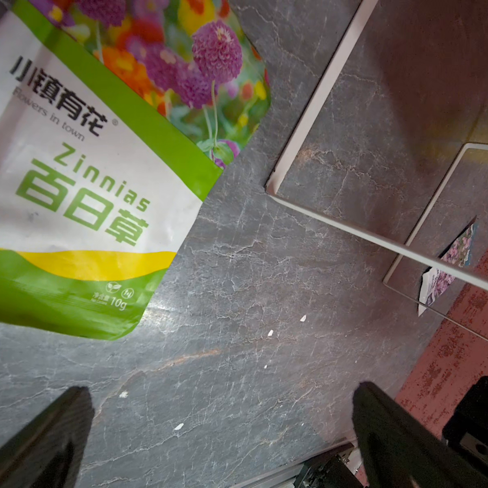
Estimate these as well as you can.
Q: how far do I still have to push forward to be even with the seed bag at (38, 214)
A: Approximately 52 mm.
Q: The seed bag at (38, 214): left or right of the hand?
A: Left.
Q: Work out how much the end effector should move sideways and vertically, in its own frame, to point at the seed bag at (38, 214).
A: Left: 81 mm; up: 43 mm.
